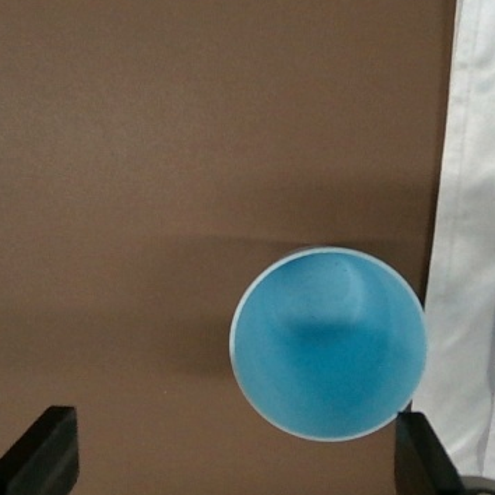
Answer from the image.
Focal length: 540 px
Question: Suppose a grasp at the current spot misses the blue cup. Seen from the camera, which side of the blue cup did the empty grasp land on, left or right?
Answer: Left

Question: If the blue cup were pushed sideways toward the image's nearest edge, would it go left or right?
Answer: Right

